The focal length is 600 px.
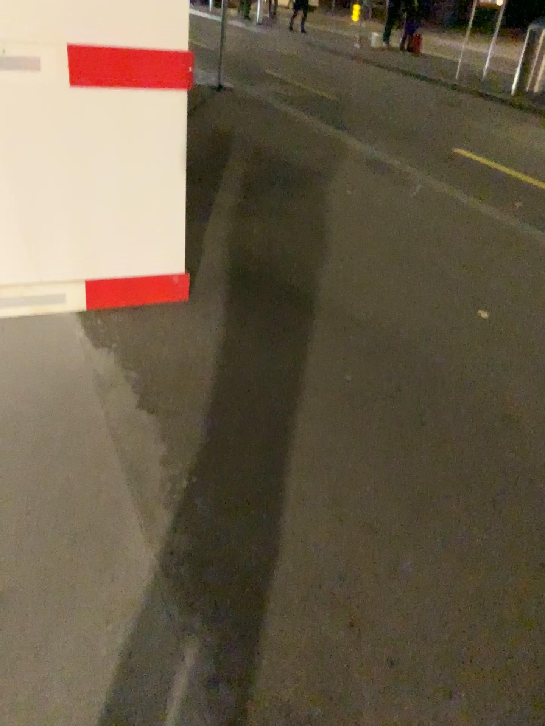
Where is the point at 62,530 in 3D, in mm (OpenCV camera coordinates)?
(-586, 492, 1680)

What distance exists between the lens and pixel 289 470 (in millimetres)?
2016

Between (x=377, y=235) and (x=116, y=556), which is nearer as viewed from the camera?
(x=116, y=556)

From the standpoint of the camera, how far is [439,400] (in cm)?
247

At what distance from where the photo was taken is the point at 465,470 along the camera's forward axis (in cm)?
212

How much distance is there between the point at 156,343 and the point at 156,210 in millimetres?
660

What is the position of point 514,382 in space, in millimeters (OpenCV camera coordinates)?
(1077, 123, 2664)

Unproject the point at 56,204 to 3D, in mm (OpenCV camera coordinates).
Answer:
(-912, -642, 2547)

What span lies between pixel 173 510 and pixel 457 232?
137 inches

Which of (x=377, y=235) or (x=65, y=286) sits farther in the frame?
(x=377, y=235)

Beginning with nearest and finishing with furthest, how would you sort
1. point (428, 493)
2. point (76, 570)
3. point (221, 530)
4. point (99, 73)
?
1. point (76, 570)
2. point (221, 530)
3. point (428, 493)
4. point (99, 73)

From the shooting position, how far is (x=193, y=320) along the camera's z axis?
9.08 ft

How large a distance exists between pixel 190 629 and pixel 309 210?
3613 millimetres

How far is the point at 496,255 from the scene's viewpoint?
4.19 m

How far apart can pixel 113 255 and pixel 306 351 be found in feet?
3.29

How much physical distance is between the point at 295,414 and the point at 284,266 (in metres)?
1.42

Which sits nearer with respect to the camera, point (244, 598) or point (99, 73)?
point (244, 598)

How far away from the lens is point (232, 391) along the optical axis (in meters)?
2.34

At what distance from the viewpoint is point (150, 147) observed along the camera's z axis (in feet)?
8.56

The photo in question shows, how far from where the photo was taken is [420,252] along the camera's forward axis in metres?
4.06

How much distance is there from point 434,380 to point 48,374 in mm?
1587

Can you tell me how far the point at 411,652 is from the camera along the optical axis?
149 centimetres

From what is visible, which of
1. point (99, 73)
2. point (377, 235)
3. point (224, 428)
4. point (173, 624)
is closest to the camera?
point (173, 624)
